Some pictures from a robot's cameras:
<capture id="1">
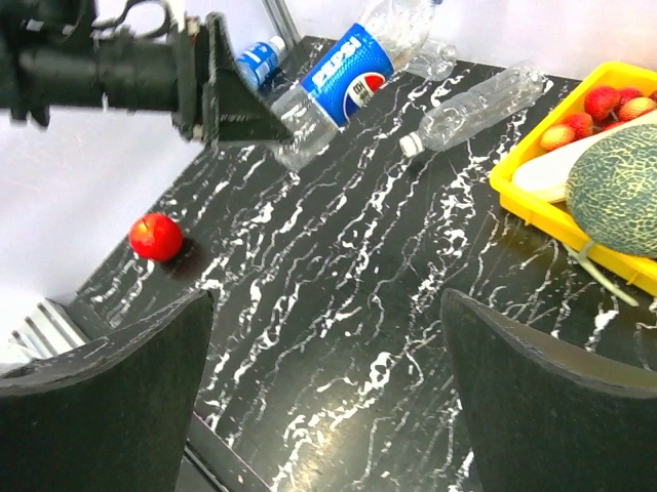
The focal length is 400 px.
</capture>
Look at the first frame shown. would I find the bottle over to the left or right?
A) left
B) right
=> B
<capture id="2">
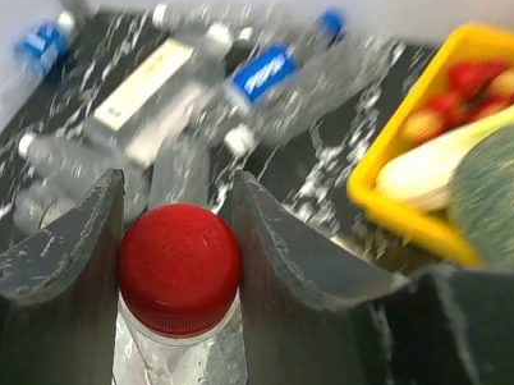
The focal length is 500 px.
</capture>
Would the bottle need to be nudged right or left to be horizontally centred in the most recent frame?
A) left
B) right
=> B
